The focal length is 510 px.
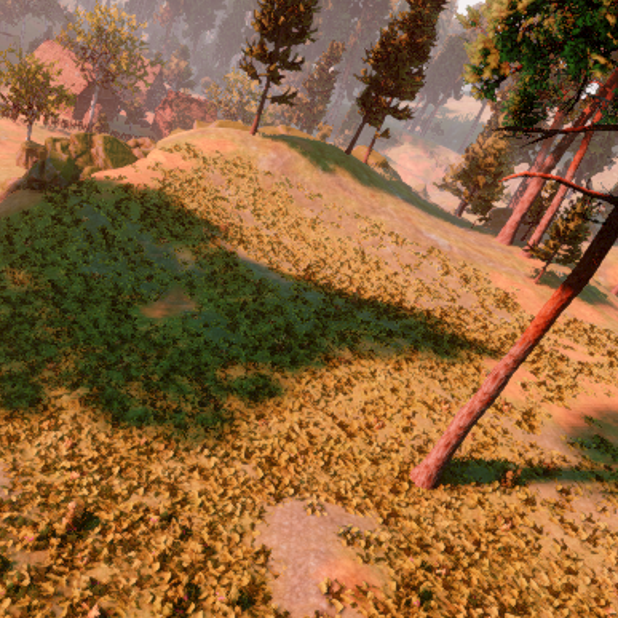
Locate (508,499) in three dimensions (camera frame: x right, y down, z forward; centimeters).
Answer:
(647, 625, 1734)

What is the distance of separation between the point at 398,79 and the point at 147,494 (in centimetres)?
3840

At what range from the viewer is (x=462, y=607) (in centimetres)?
1234

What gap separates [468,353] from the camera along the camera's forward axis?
81.6 ft

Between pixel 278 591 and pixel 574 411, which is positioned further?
pixel 574 411

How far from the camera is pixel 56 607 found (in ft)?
32.8

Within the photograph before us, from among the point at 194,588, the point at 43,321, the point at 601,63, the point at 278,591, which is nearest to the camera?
the point at 601,63

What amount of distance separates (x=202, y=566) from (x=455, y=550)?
7188 millimetres

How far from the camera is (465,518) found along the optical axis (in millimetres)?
16285

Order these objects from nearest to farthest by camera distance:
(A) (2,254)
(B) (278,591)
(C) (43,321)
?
(B) (278,591), (C) (43,321), (A) (2,254)

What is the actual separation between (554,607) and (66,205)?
27893 mm

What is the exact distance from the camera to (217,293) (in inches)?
1004

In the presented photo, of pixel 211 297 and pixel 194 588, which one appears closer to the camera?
pixel 194 588

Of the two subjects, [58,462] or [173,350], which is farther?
[173,350]

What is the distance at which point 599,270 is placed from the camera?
62353 mm

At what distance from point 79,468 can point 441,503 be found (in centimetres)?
1146

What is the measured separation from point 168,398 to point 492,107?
80.2 meters

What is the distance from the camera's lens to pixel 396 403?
20640 millimetres

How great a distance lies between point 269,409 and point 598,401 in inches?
606

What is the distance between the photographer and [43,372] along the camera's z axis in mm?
19548

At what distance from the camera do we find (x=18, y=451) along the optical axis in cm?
1530

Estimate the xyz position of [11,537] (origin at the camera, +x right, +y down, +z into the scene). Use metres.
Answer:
(-7.20, 5.51, 11.65)

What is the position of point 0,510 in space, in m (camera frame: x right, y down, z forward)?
(-7.92, 5.15, 12.35)
